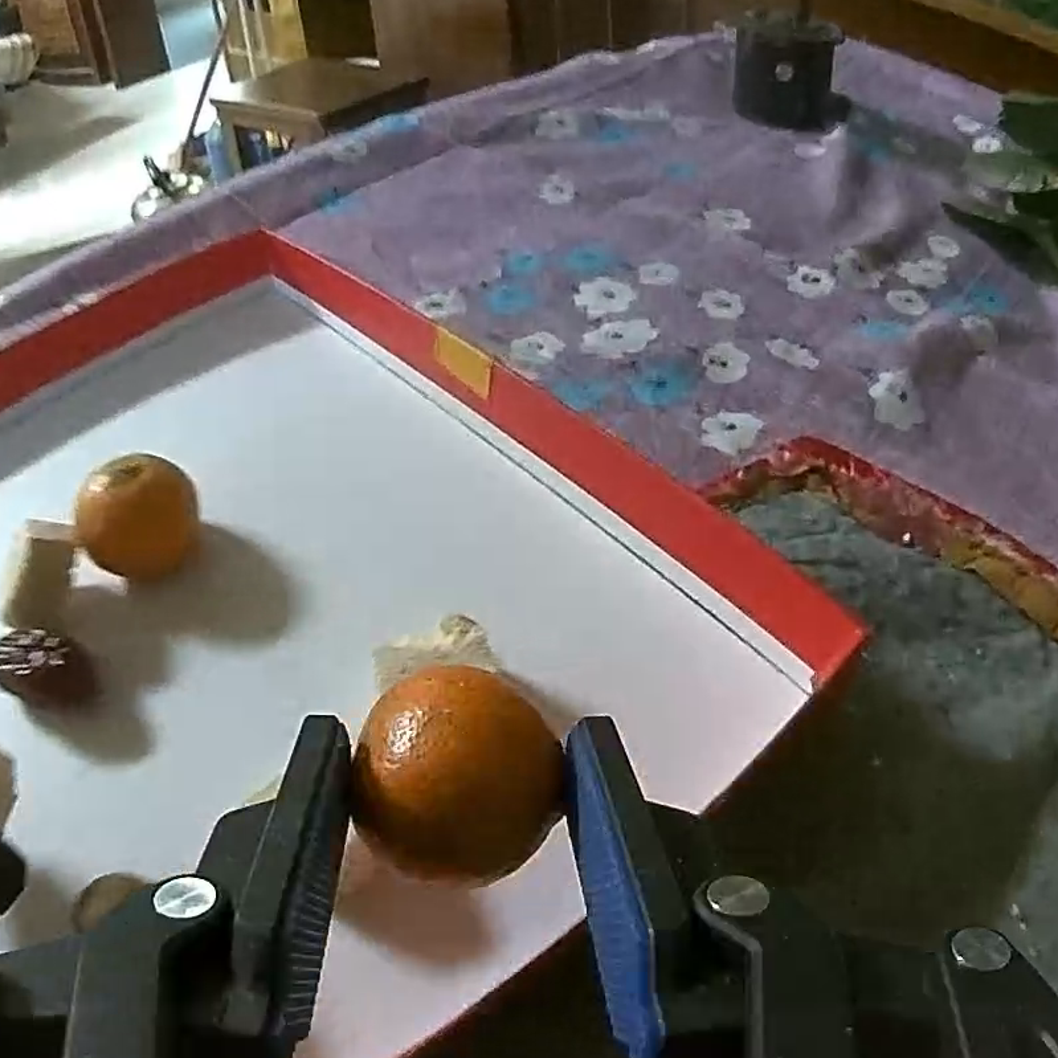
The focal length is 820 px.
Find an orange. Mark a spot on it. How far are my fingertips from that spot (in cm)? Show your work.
Where the fingertips would meet: at (450, 762), depth ≈ 12.9 cm
Orange: at (457, 775), depth ≈ 10.9 cm
Ahead = object depth - fingertip depth = 10.9 - 12.9 = -2.0 cm
Right of the fingertips ≈ 0.1 cm
Down from the fingertips ≈ -0.4 cm
Straight-line distance = √(ahead² + right² + down²) = √((-2.0)² + 0.1² + (-0.4)²) = 2.0 cm
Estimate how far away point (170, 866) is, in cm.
15.3
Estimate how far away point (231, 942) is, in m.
0.075
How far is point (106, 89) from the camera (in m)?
3.107
